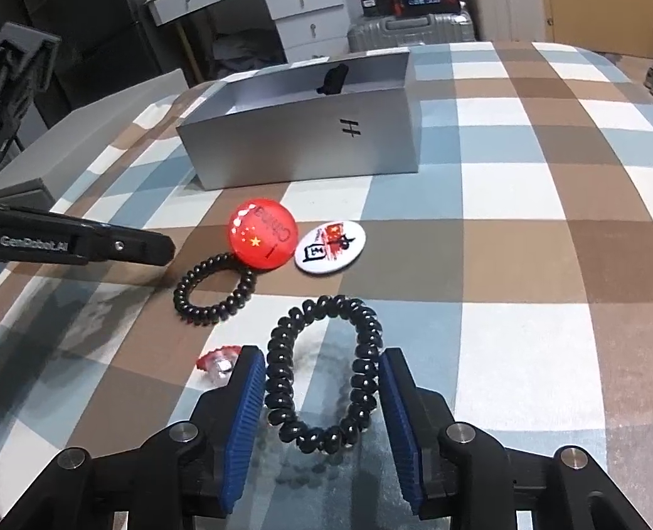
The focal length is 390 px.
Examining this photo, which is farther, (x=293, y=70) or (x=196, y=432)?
(x=293, y=70)

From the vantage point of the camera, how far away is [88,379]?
0.642ft

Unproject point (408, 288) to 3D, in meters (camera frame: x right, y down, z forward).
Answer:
(0.041, 0.012, 0.191)

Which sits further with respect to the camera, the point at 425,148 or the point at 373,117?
the point at 425,148

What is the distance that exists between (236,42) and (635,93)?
192.1 cm

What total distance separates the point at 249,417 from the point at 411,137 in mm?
209

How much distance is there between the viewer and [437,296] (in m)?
0.182

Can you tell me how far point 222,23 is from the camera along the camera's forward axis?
73.86 inches

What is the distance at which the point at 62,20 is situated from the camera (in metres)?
1.528

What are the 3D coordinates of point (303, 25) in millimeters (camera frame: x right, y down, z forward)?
(-99, -1046, 1458)

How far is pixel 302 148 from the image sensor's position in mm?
268

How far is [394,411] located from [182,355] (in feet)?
0.459

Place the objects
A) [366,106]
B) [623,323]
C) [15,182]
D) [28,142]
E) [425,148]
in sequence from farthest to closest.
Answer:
[28,142] > [15,182] > [425,148] > [366,106] > [623,323]

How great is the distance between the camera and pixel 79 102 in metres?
1.989

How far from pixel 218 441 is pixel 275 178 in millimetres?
243

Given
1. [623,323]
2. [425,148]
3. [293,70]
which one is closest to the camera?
[623,323]

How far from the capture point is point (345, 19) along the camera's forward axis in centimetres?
140.6

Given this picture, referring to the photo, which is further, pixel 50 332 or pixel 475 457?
pixel 50 332

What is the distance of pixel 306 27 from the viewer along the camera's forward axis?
1464mm

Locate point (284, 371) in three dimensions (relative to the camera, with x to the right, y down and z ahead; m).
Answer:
(-0.014, 0.036, 0.126)

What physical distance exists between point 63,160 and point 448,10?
50.50 inches

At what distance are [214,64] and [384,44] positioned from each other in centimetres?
102.2

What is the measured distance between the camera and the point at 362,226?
234mm
